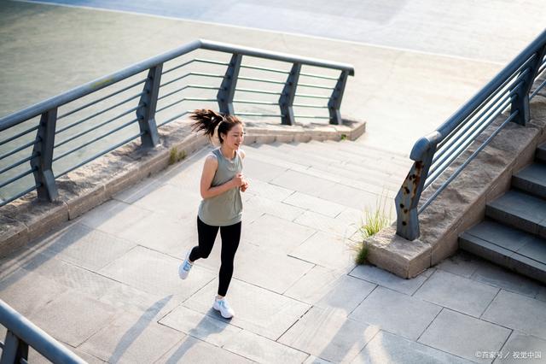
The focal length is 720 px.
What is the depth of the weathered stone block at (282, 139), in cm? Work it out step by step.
Edges: (273, 138), (295, 139)
Real size ~ 34.7 cm
Size in pixels = sqrt((295 - 273)**2 + (139 - 138)**2) = 22 px
Depth = focal length * real size / size in pixels = 720 * 34.7 / 22 = 1135.6 cm
